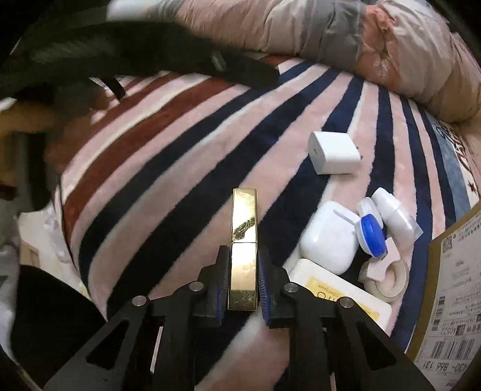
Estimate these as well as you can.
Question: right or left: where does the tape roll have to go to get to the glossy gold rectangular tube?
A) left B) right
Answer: A

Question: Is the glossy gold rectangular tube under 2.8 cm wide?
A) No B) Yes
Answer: B

